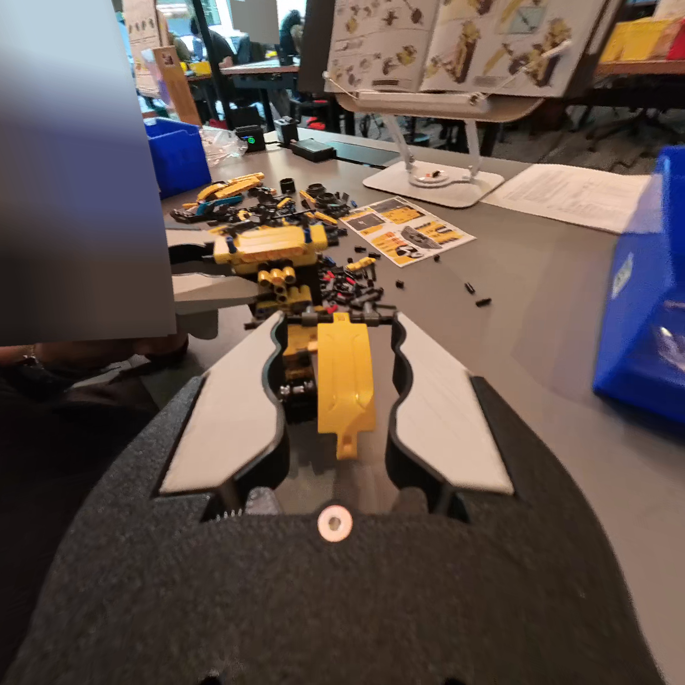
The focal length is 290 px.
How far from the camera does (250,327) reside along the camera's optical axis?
0.633ft

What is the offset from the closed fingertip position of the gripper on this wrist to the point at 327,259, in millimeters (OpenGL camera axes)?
(-20, 95, -229)

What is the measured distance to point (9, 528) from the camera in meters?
0.18

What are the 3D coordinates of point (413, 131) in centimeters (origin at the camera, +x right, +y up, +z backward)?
(72.2, 215.2, -293.1)

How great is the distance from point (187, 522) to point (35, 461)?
0.25 metres

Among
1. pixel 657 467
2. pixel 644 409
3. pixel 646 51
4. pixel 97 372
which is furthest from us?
pixel 646 51

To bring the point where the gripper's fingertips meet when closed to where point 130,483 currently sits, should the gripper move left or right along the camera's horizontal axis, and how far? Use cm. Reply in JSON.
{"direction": "left", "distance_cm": 4.6}

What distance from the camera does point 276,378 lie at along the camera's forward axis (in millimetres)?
104

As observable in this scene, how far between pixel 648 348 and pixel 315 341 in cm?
28.2

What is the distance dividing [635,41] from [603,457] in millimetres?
1746

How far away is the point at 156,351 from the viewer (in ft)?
0.79

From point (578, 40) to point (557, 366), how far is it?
0.34 meters

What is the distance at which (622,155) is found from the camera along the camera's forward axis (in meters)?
2.47

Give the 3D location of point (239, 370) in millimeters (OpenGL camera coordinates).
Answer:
(-34, -9, -95)

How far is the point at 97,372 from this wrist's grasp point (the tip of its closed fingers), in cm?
25.5

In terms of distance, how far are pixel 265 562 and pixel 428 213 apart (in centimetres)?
50.8

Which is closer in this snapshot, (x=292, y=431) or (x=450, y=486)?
(x=450, y=486)

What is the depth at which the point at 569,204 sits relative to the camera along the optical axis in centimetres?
44.5

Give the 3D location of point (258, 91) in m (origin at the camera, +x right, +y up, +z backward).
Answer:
(-0.944, 2.815, -3.228)

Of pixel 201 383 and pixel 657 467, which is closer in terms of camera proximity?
pixel 201 383

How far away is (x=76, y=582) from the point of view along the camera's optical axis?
48 mm

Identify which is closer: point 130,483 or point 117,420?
point 130,483

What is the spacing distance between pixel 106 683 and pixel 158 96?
161.9 centimetres

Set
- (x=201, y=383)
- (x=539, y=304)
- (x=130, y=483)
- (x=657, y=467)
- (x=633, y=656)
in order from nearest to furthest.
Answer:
(x=633, y=656)
(x=130, y=483)
(x=201, y=383)
(x=657, y=467)
(x=539, y=304)

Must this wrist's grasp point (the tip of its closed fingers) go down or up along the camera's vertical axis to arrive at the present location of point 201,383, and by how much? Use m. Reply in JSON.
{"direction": "down", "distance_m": 0.027}

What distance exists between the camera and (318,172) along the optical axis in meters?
0.64

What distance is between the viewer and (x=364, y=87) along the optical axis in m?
0.44
